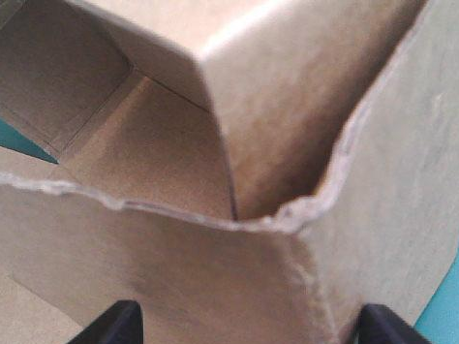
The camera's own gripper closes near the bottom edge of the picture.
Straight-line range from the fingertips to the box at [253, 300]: 1 inch.
